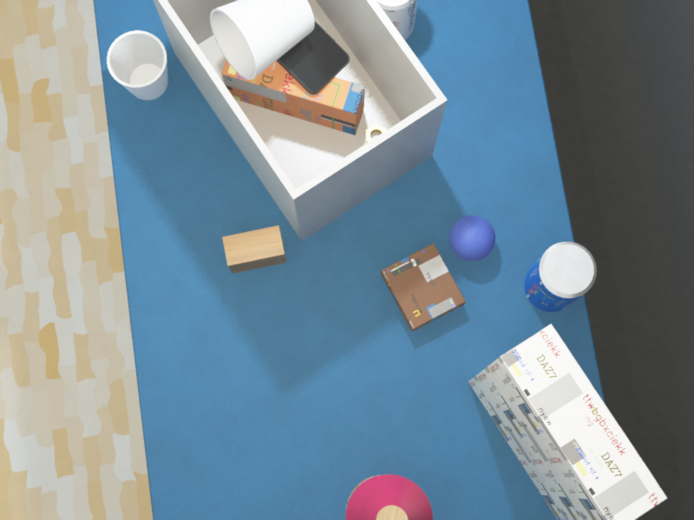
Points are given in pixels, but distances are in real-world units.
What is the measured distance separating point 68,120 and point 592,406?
1332 mm

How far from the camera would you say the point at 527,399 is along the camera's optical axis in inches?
43.48

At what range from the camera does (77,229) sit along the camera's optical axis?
2.082 metres

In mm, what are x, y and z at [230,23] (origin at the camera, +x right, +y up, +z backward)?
(-137, 278, -1342)

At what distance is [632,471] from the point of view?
1089mm

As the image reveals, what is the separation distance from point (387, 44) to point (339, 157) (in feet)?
0.661

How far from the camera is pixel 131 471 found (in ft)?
6.565

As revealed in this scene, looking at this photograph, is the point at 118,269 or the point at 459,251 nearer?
the point at 459,251

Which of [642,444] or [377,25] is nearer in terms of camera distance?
[377,25]

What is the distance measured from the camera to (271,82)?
1379 mm

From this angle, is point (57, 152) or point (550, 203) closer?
point (550, 203)

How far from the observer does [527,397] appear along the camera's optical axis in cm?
110.2

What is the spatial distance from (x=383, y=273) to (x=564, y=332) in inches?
9.31

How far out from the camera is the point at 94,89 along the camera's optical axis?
2132mm

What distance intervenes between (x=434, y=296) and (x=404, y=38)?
13.48 inches

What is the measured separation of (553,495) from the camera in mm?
1291

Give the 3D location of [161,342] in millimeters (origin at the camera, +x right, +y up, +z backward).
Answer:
(-229, -103, -1412)
